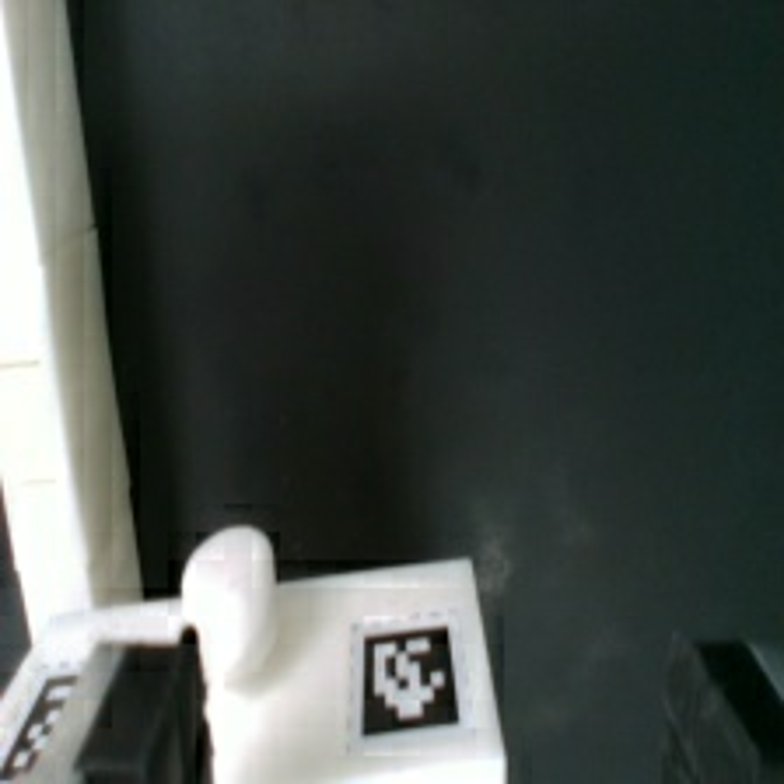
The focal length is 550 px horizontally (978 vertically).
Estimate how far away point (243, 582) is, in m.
0.114
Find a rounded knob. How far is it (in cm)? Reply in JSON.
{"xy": [232, 596], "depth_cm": 11.4}
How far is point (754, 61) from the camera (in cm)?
17.0
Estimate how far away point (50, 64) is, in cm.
15.3
